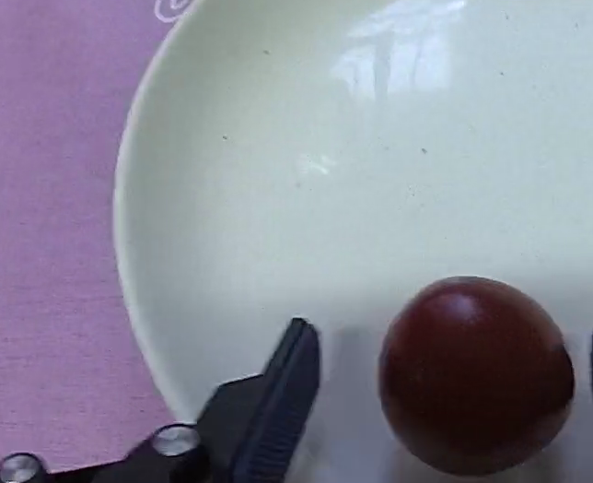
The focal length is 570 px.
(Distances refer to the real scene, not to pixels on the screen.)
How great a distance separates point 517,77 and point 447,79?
2.4 cm

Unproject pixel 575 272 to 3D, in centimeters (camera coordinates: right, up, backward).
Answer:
(7.5, -0.9, -14.1)

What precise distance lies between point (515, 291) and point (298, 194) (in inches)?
3.23

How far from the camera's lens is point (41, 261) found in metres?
0.186

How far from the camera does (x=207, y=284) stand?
0.147m

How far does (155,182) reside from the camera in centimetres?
15.2

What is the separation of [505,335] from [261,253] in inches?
3.25

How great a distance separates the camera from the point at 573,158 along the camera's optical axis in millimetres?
157

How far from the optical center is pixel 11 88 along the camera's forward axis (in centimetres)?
23.0

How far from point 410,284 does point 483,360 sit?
0.191ft

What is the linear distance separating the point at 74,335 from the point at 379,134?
118 mm

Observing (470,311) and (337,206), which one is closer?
(470,311)

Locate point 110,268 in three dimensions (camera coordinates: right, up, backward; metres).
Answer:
(-0.061, -0.009, -0.179)

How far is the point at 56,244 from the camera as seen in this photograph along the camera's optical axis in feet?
0.617

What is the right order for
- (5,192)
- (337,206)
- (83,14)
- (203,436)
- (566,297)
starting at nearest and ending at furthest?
(203,436), (566,297), (337,206), (5,192), (83,14)

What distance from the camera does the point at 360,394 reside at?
139 mm

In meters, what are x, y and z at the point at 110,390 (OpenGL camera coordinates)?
(-0.058, -0.044, -0.162)

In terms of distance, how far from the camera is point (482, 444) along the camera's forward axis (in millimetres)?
94

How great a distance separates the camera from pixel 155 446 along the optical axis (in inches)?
3.30

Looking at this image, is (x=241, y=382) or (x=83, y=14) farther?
(x=83, y=14)

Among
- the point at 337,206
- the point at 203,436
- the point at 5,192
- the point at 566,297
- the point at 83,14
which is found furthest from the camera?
the point at 83,14

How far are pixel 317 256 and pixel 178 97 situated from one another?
0.064 metres

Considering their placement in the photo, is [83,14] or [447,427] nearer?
[447,427]
